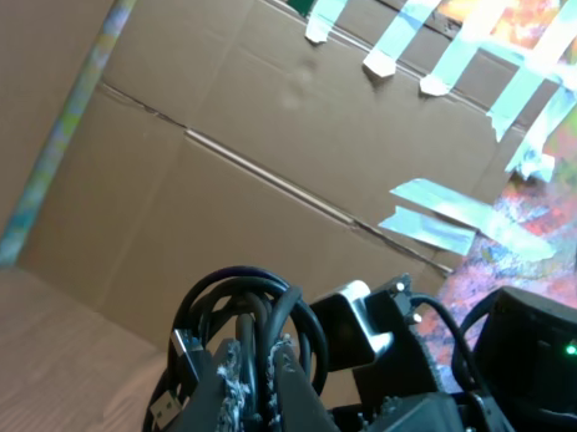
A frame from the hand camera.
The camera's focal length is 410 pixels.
I'd like the distance from the camera to the spot at pixel (333, 50). Answer in mm. Tell me briefly.
Answer: The spot at pixel (333, 50) is at a depth of 791 mm.
From this vantage point, how far off is the spot at pixel (299, 407) (mm)? Tell me briefly.
Answer: The distance between the lens and the spot at pixel (299, 407) is 63 mm.
How far back from the lens is the spot at pixel (434, 206) (mm)? Tell me briefly.
Answer: The distance between the lens and the spot at pixel (434, 206) is 816 mm.
Let me know the depth of the spot at pixel (507, 239). Answer in mm. Tell me briefly.
Answer: Measured from the camera, the spot at pixel (507, 239) is 827 mm away.
